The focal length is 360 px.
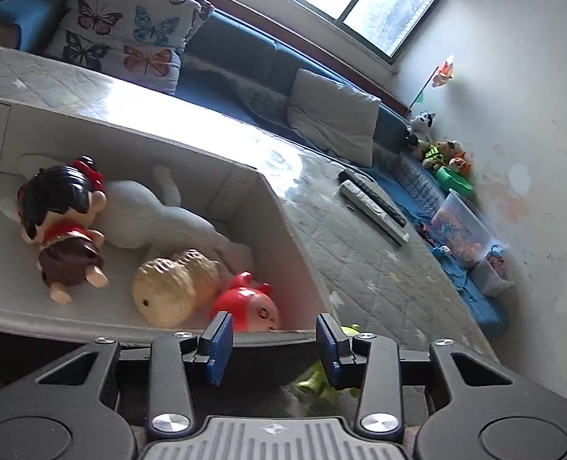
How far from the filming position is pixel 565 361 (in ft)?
4.516

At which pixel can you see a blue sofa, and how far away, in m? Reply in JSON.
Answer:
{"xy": [253, 55], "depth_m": 1.759}

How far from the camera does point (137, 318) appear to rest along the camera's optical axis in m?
0.224

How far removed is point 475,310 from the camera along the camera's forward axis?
1483 mm

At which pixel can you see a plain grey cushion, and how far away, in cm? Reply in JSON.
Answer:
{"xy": [333, 116], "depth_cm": 197.4}

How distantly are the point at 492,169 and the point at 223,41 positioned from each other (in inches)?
70.26

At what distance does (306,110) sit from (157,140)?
178.0 cm

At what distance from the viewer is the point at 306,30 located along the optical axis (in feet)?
7.767

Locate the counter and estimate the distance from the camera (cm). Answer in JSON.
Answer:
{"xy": [368, 261], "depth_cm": 49.7}

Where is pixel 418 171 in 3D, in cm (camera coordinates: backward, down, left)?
(-221.3, -38.2, -88.1)

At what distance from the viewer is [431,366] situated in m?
0.087

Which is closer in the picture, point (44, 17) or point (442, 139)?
point (44, 17)

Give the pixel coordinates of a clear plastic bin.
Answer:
(464, 229)

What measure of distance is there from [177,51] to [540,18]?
2442 millimetres

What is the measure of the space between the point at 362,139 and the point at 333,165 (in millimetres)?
1428

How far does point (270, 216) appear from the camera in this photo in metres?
0.317

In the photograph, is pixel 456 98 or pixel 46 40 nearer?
pixel 46 40

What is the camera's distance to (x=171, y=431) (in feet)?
0.194

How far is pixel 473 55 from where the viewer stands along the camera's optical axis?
2196mm

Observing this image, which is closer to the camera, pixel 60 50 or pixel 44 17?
pixel 44 17

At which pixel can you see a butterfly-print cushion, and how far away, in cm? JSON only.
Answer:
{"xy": [125, 35], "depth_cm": 123.7}

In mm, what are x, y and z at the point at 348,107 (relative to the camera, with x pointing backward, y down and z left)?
(-1981, -711, -381)
